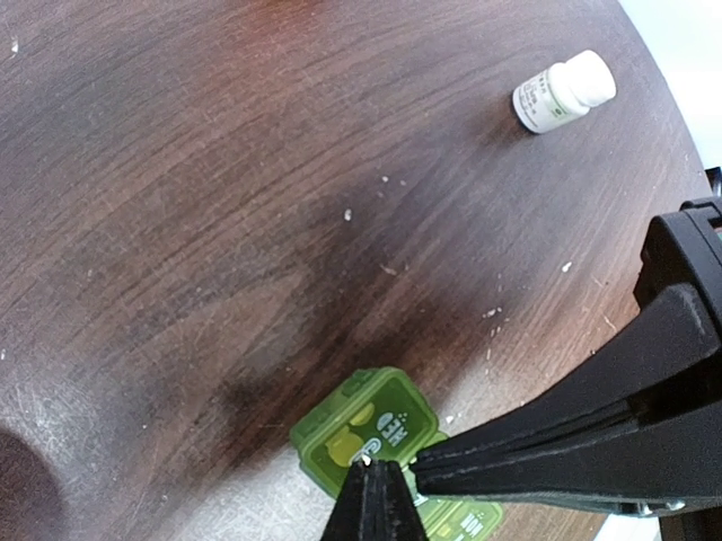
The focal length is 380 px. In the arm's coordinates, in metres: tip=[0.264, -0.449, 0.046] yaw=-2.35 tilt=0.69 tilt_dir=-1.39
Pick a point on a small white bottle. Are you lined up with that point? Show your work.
Small white bottle: pixel (557, 96)
Spot straight below the gripper: (331, 443)
Gap right in the image ≈ 0.098 m
Gap up in the image ≈ 0.149 m
Image right, in the arm's axes = (cos(yaw), sin(yaw)) = (cos(-2.35), sin(-2.35)) = (-0.703, -0.711)
Image up, in the arm's axes = (-sin(yaw), cos(yaw)) = (0.711, -0.703)
Move = gap right * image right + gap up * image up = 0.098 * (-0.703, -0.711) + 0.149 * (0.711, -0.703) = (0.037, -0.174) m
Target = tip + move = (0.264, -0.449) + (0.037, -0.174) = (0.301, -0.623) m
Length of the move = sqrt(0.037^2 + (-0.174)^2) = 0.178 m
Lined up (within 0.02 m)? 0.178 >= 0.02, so no
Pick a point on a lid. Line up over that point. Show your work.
Lid: pixel (592, 85)
Spot straight below the gripper: (331, 443)
Gap right in the image ≈ 0.103 m
Gap up in the image ≈ 0.149 m
Image right, in the arm's axes = (cos(yaw), sin(yaw)) = (cos(-2.35), sin(-2.35)) = (-0.703, -0.711)
Image up, in the arm's axes = (-sin(yaw), cos(yaw)) = (0.711, -0.703)
Move = gap right * image right + gap up * image up = 0.103 * (-0.703, -0.711) + 0.149 * (0.711, -0.703) = (0.034, -0.178) m
Target = tip + move = (0.264, -0.449) + (0.034, -0.178) = (0.298, -0.627) m
Length of the move = sqrt(0.034^2 + (-0.178)^2) = 0.181 m
Lined up to begin with (within 0.02 m)? 0.181 >= 0.02, so no
